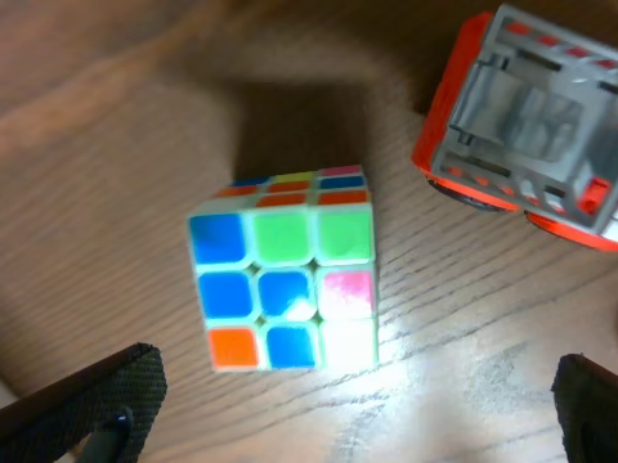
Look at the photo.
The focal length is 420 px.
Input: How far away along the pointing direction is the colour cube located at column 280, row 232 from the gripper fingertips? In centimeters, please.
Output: Around 4.0 centimeters forward.
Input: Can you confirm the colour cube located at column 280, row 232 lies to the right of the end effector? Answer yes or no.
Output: no
